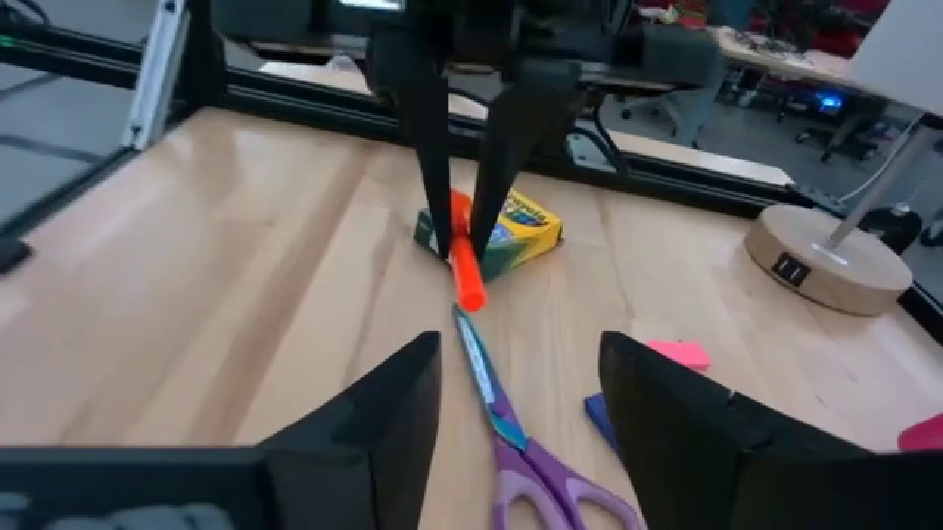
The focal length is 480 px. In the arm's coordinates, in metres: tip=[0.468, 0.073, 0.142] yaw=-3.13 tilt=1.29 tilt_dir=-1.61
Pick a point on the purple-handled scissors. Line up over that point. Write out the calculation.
Purple-handled scissors: pixel (523, 448)
Going straight down, the gripper lands: below the image
Gap right in the image ≈ 0.042 m
Gap up in the image ≈ 0.070 m
Image right, in the arm's axes = (cos(yaw), sin(yaw)) = (cos(-3.13), sin(-3.13)) = (-1.000, -0.012)
Image up, in the arm's axes = (-sin(yaw), cos(yaw)) = (0.012, -1.000)
Move = gap right * image right + gap up * image up = 0.042 * (-1.000, -0.012) + 0.070 * (0.012, -1.000) = (-0.041, -0.071) m
New position = tip + move = (0.468, 0.073) + (-0.041, -0.071) = (0.427, 0.002) m
Length of the move = sqrt((-0.041)^2 + (-0.071)^2) = 0.082 m
Lined up before the move (within 0.02 m)? 0.082 >= 0.02, so no
